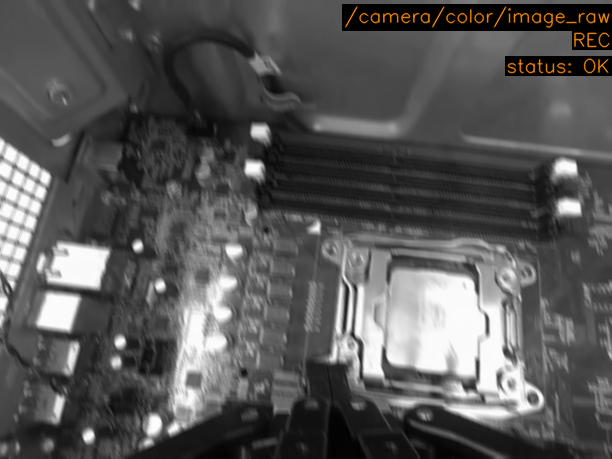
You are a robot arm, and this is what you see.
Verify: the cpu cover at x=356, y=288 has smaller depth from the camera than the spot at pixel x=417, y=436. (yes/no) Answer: No.
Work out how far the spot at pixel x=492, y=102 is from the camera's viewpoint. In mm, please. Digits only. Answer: 166
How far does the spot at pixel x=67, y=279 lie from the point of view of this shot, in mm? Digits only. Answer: 147
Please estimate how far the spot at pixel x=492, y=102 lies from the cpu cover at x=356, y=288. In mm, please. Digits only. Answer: 102
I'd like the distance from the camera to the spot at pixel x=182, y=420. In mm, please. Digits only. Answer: 158
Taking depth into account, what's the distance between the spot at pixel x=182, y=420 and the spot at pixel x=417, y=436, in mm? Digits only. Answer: 101
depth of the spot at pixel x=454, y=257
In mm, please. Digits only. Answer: 176
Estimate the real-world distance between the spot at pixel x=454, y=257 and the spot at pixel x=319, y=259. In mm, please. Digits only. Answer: 63
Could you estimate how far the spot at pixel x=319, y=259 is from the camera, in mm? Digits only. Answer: 180
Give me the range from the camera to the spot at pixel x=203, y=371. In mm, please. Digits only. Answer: 165
